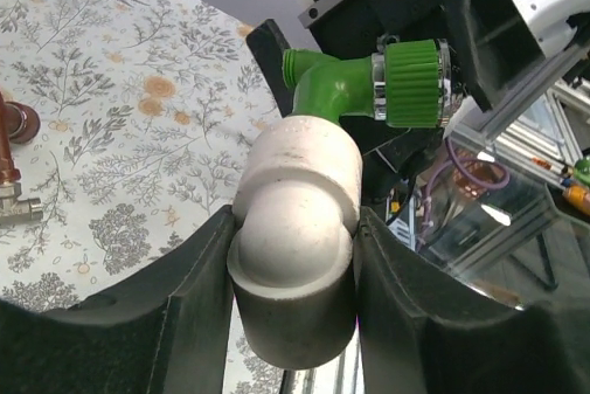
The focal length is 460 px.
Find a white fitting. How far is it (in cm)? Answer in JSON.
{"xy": [296, 206], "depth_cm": 11.5}
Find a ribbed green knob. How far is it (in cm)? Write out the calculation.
Pixel: (413, 62)
Edge pixels: (413, 42), (413, 126)
Size in the image = 126 − 42 = 84 px
Actual size ≈ 3.5 cm
Depth = focal length × actual size / size in the image = 460 × 3.5 / 84 = 19.2 cm
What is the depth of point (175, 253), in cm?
10.1
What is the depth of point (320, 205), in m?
0.12
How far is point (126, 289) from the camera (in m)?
0.08
